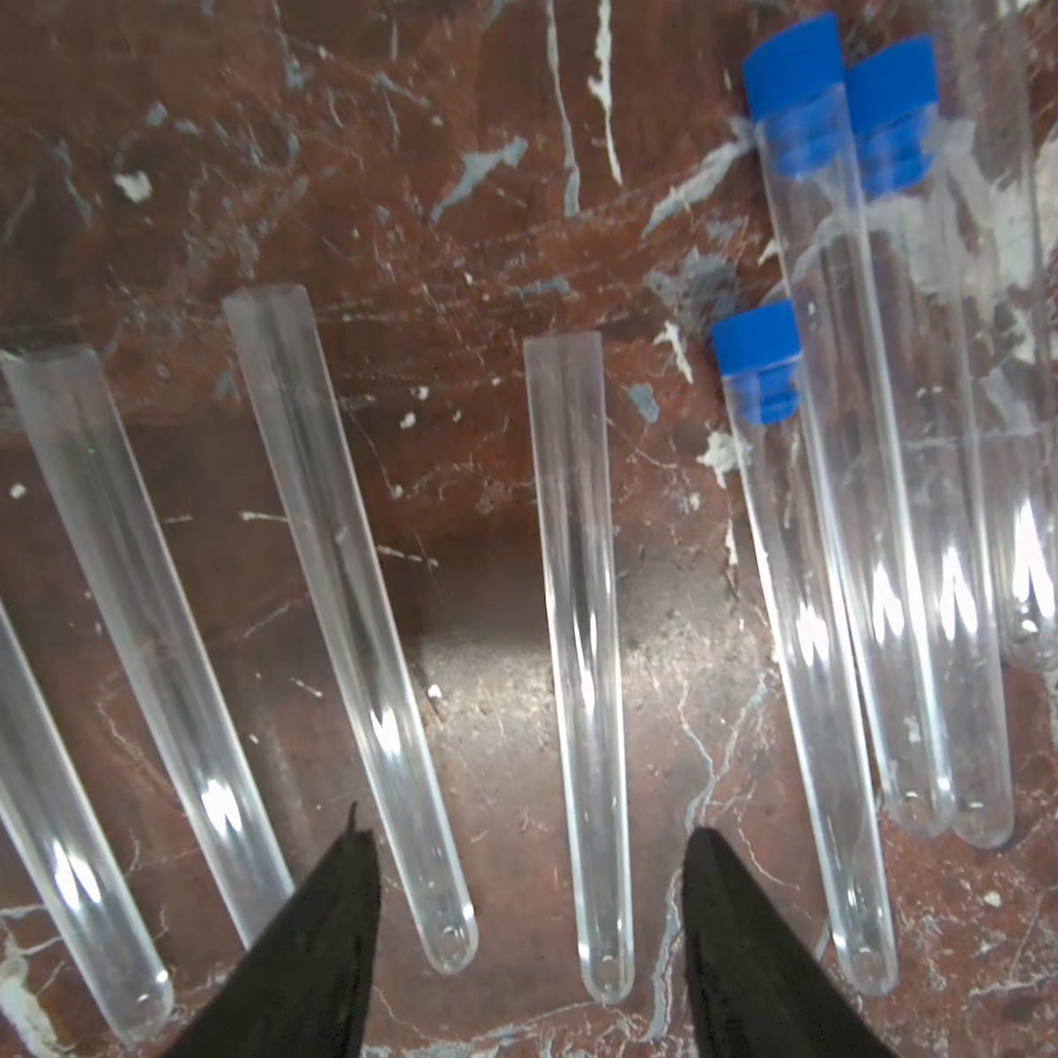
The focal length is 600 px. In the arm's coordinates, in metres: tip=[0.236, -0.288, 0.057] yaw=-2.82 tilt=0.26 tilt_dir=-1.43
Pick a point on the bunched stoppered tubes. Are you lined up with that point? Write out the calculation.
Bunched stoppered tubes: pixel (853, 460)
Spot straight below the gripper: (518, 712)
Error right in the image ≈ 0.071 m
Error up in the image ≈ 0.055 m
Image right, in the arm's axes = (cos(yaw), sin(yaw)) = (cos(-2.82), sin(-2.82)) = (-0.949, -0.316)
Image up, in the arm's axes = (-sin(yaw), cos(yaw)) = (0.316, -0.949)
Move = error right * image right + error up * image up = 0.071 * (-0.949, -0.316) + 0.055 * (0.316, -0.949) = (-0.050, -0.075) m
New position = tip + move = (0.236, -0.288) + (-0.050, -0.075) = (0.186, -0.363) m
Length of the move = sqrt((-0.050)^2 + (-0.075)^2) = 0.090 m
Lined up (within 0.02 m)? 0.090 >= 0.02, so no
